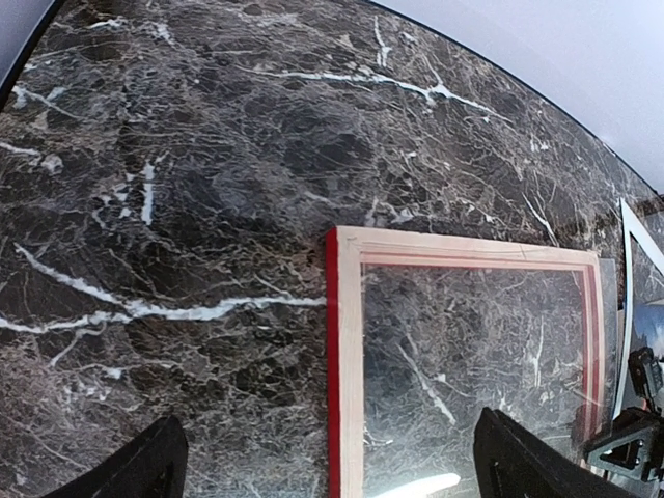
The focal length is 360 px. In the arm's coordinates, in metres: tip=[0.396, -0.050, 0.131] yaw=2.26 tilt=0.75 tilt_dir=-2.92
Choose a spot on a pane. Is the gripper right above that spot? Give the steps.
Pane: pixel (462, 341)
Where the gripper would land: (253, 385)
Offset right in the picture ≈ 0.160 m
Offset up in the picture ≈ 0.021 m
Picture right, in the arm's axes = (cos(yaw), sin(yaw)) = (cos(2.26), sin(2.26)) = (-0.636, 0.772)
Picture up, in the arm's axes = (-sin(yaw), cos(yaw)) = (-0.772, -0.636)
Move = offset right * picture right + offset up * picture up = 0.160 * (-0.636, 0.772) + 0.021 * (-0.772, -0.636) = (-0.118, 0.110) m
New position = tip + move = (0.396, -0.050) + (-0.118, 0.110) = (0.278, 0.060) m
Distance to move = sqrt((-0.118)^2 + 0.110^2) = 0.161 m
Lined up (within 0.02 m)? 0.161 >= 0.02, so no
